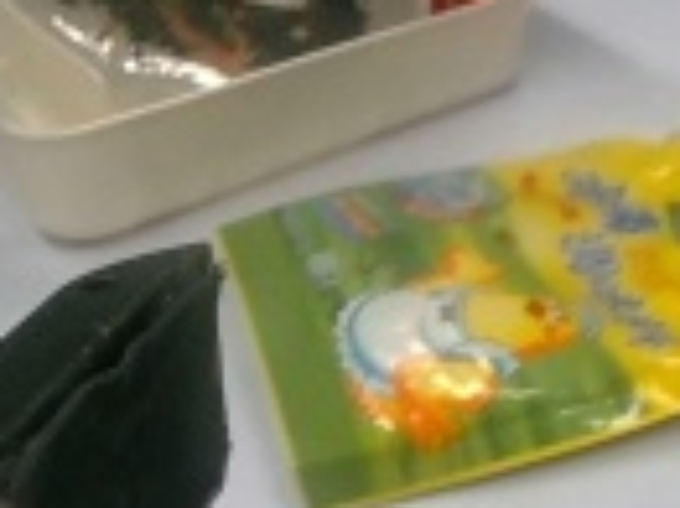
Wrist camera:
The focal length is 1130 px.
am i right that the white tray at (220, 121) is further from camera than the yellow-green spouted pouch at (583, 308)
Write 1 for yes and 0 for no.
1
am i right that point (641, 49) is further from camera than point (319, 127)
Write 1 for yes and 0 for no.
1
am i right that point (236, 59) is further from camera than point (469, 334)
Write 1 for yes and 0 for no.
1
